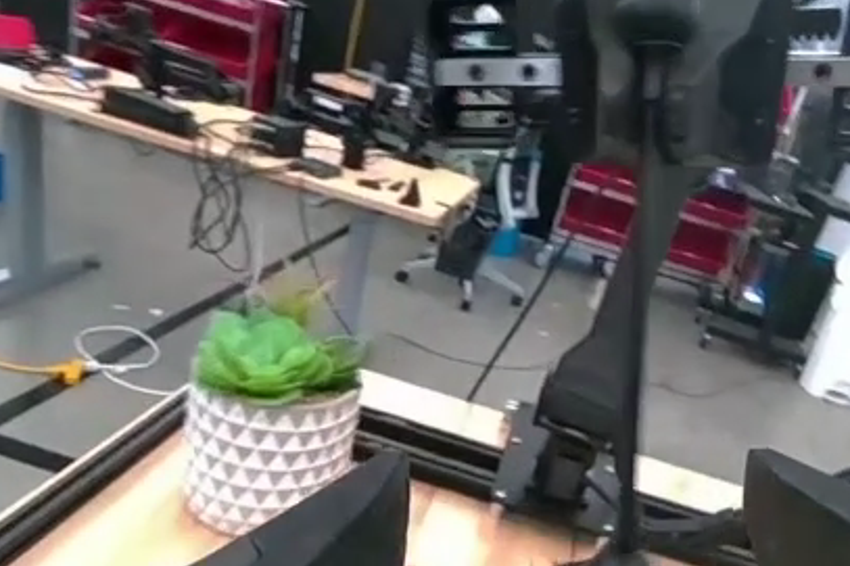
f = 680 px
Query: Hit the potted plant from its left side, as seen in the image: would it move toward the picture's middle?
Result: Yes
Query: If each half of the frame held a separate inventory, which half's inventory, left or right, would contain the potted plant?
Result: Left
